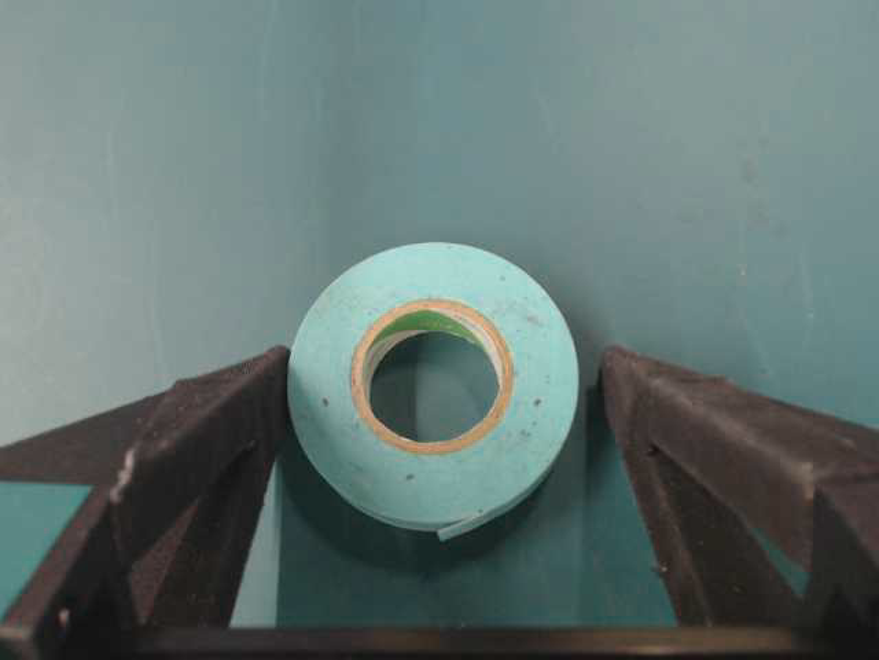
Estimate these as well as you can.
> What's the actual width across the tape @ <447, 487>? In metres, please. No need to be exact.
0.05
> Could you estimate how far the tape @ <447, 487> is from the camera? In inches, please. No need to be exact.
6
